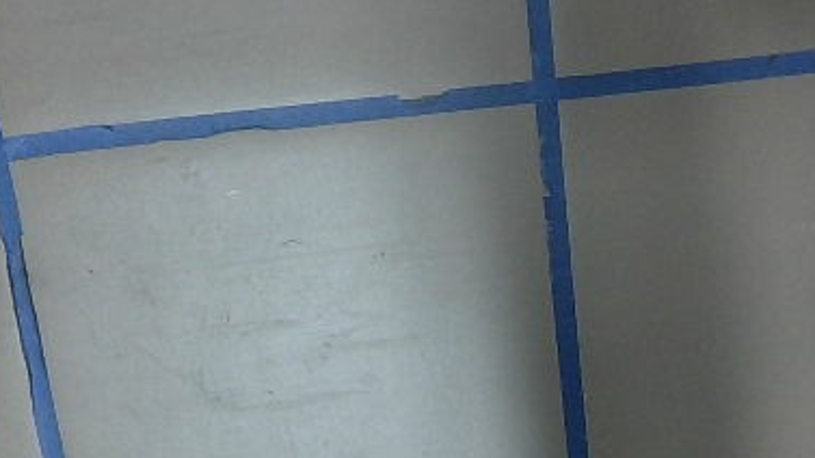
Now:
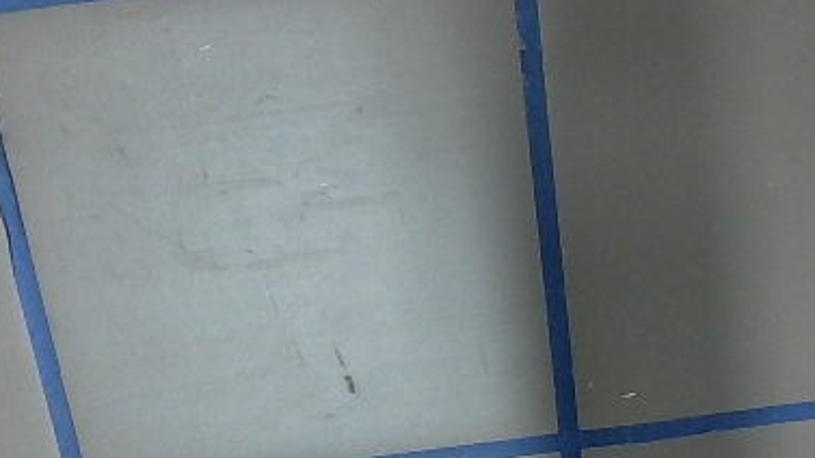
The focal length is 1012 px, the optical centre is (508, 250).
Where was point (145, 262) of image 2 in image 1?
[165, 401]
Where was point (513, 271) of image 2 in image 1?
[533, 414]
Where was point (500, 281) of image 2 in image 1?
[520, 425]
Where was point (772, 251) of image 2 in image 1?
[796, 397]
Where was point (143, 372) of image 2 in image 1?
out of view
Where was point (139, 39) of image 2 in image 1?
[168, 184]
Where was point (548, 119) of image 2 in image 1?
[570, 265]
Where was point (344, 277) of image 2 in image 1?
[364, 419]
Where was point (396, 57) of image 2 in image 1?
[421, 203]
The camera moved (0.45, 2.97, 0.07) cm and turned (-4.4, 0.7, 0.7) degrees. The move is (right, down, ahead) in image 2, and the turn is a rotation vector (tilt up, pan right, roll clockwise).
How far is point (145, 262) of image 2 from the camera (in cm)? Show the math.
Same point in image 1: (165, 401)
Lens distortion: small
Without the rotation = (165, 401) rotated by (4.4, -0.7, -0.7) degrees = (156, 327)
Parallax in y = 327 - 262 = 65 px
Pixels from centre = 327 - 250 = 77 px
Depth = (focal length * move down - pixels from centre * move ahead) / parallax = (1012 * 2.97 - 77 * 0.07) / 65 = (3005.64 - 5.39) / 65 = 3000.25 / 65 = 46.2 cm
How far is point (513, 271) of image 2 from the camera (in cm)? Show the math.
Same point in image 1: (533, 414)
Lens distortion: small
Without the rotation = (533, 414) rotated by (4.4, -0.7, -0.7) degrees = (522, 335)
Parallax in y = 335 - 271 = 64 px
Pixels from centre = 335 - 250 = 85 px
Depth = (focal length * move down - pixels from centre * move ahead) / parallax = (1012 * 2.97 - 85 * 0.07) / 64 = (3005.64 - 5.95) / 64 = 2999.69 / 64 = 46.9 cm
